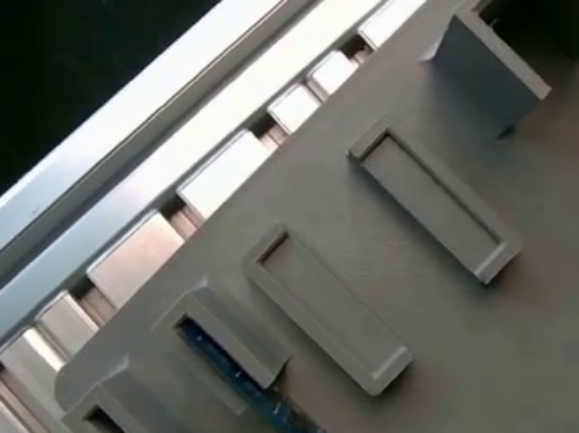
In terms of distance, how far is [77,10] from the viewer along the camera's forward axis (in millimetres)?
1067

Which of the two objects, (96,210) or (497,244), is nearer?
(497,244)

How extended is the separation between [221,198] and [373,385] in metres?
0.076

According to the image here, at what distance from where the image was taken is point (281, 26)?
21.4 centimetres

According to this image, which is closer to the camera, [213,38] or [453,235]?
[453,235]

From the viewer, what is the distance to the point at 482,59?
0.172 m

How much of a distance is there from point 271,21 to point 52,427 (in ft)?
0.489

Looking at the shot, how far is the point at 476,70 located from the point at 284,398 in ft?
0.368

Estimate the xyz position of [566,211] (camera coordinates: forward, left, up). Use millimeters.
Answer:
(197, -88, 2)

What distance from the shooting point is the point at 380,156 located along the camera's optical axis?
7.61 inches

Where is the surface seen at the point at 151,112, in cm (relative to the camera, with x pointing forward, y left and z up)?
(21.5, 4.4, 3.3)

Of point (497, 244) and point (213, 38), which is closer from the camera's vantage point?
point (497, 244)

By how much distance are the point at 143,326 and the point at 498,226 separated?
0.374 feet

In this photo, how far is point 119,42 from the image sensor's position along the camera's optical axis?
1.055 m

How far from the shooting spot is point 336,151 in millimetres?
204

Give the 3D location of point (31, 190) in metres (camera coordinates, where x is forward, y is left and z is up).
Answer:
(0.217, 0.083, 0.008)

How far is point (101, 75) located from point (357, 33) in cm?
91.2

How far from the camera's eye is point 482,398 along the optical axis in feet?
0.643

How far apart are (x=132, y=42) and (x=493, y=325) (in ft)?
3.151

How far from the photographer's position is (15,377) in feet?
0.702

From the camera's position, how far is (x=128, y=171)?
21.5 centimetres
